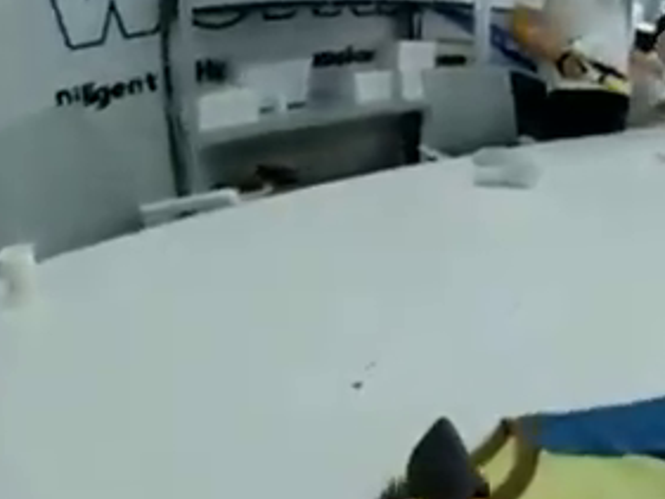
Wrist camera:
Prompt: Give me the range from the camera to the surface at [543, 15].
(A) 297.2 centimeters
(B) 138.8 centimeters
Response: (B) 138.8 centimeters

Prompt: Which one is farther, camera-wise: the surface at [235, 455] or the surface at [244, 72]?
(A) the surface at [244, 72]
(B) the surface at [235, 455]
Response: (A) the surface at [244, 72]

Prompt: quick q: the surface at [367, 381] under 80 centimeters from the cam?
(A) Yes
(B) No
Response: (A) Yes

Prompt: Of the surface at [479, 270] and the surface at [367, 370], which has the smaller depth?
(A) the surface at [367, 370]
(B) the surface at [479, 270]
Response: (A) the surface at [367, 370]

